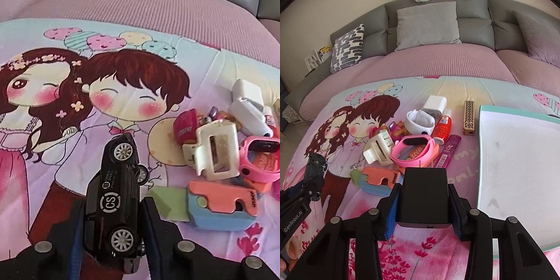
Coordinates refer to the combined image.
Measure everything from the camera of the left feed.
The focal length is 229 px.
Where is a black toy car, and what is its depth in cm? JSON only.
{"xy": [118, 206], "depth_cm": 9.8}
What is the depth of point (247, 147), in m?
0.19
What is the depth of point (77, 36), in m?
0.35
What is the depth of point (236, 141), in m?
0.18
